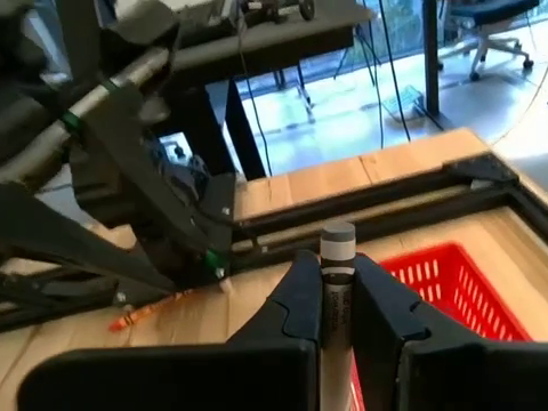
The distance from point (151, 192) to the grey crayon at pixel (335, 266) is 108 mm.
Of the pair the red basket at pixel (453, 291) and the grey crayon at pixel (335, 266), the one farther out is the red basket.
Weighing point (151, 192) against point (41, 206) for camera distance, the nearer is point (41, 206).
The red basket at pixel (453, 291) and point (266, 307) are 268 mm apart.
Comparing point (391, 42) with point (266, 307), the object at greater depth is point (391, 42).
